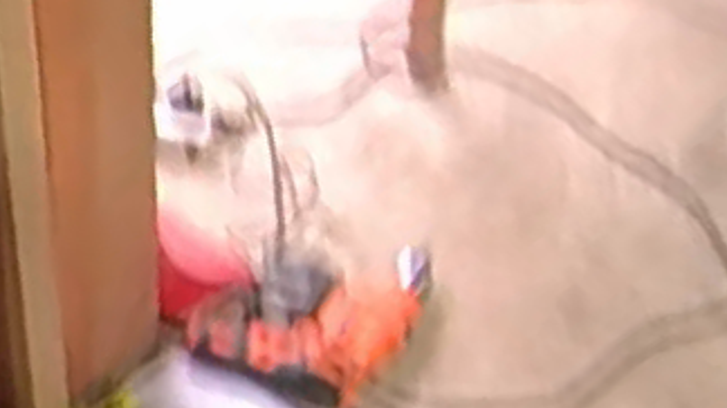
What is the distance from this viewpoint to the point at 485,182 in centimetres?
167.5

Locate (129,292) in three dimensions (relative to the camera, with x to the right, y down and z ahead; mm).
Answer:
(-234, 89, 1305)

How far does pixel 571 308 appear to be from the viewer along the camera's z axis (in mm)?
1505

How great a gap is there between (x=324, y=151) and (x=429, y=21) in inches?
10.90

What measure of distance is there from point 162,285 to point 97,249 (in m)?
0.229

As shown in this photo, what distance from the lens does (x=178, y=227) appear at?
1.475m

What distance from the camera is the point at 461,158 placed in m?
1.695

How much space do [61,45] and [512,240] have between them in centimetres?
71.3

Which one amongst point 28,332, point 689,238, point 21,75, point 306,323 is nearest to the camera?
point 21,75

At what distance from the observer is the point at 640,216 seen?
5.236 feet

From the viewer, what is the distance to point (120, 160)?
120.0cm

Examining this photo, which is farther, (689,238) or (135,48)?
(689,238)

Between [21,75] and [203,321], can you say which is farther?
[203,321]

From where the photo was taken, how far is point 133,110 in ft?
3.934

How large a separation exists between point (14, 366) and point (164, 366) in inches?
10.34

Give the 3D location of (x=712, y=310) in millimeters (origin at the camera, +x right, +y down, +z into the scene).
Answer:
(376, 115, 1463)

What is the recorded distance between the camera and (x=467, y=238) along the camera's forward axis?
5.209 ft

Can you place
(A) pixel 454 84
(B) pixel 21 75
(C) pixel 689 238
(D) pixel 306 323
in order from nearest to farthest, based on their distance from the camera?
(B) pixel 21 75, (D) pixel 306 323, (C) pixel 689 238, (A) pixel 454 84

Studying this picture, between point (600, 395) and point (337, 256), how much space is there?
32.6 centimetres

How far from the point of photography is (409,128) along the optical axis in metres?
1.781

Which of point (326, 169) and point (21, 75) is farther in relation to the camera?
point (326, 169)

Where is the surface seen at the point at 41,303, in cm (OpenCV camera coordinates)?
(-27.2, 8.5, 109.9)

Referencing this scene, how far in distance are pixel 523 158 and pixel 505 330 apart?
0.322 m
